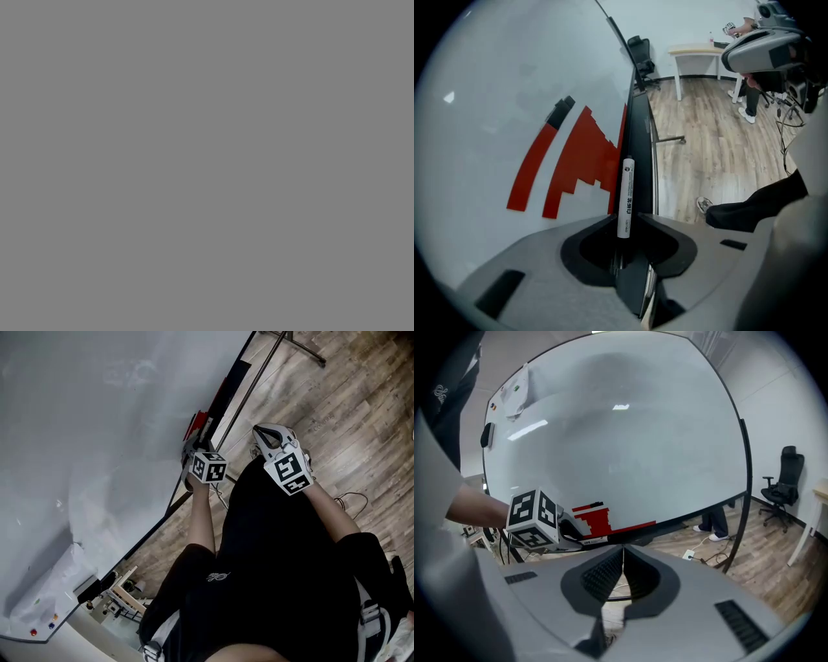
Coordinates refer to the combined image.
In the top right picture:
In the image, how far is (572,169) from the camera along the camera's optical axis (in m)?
0.077

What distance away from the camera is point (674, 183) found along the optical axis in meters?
0.888

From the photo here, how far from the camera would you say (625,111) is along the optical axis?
197 millimetres

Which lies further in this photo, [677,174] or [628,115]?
[677,174]

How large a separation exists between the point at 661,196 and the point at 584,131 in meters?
0.953

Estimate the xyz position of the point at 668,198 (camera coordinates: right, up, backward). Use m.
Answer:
(0.419, -0.310, -0.854)

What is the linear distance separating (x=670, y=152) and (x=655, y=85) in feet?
5.819

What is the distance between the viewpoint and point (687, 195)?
2.602 feet

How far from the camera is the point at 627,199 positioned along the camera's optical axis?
4.61 inches

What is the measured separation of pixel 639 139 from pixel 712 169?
104.3 cm

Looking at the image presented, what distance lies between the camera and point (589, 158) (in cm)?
9.5

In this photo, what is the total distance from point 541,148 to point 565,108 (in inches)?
1.64

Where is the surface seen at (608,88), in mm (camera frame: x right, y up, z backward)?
(-26, 133, -143)

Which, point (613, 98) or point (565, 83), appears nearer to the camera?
point (565, 83)

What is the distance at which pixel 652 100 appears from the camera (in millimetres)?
1544

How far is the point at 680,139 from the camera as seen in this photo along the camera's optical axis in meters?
1.023

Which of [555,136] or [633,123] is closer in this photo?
[555,136]
